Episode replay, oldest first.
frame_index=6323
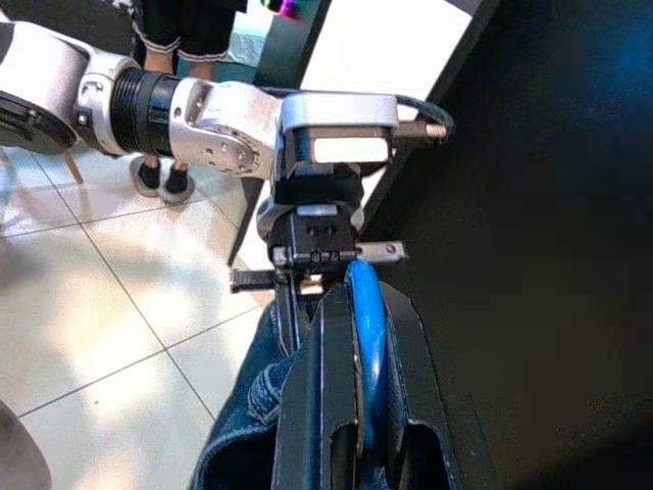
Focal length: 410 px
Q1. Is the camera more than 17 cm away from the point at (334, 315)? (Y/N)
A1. N.

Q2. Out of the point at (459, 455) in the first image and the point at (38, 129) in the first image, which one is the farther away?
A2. The point at (38, 129) in the first image.

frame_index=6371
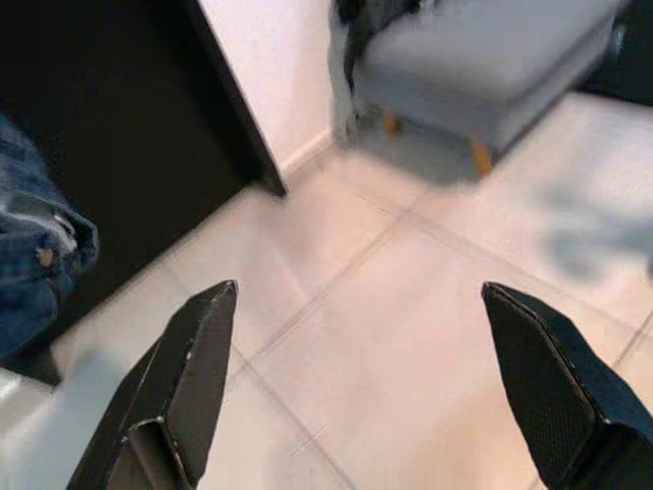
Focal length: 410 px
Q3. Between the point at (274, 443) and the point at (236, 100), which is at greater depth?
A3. The point at (236, 100).

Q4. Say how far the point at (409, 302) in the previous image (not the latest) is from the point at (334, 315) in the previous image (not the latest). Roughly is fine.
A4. ~2 cm.

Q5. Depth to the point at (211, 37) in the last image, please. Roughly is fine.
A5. ~93 cm.

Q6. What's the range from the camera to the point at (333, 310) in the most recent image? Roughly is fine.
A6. ~100 cm.

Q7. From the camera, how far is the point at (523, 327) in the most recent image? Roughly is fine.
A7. ~9 cm.

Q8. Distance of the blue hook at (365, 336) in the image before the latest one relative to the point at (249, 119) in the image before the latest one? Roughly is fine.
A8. ~21 cm.

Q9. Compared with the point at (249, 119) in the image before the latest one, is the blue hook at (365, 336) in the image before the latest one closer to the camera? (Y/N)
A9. Y.

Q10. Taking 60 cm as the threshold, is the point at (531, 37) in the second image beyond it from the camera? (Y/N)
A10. Y.

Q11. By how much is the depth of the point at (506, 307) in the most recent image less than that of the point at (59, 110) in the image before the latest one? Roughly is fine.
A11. 16 cm.

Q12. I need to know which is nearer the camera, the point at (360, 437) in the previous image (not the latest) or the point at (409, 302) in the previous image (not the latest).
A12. The point at (360, 437) in the previous image (not the latest).

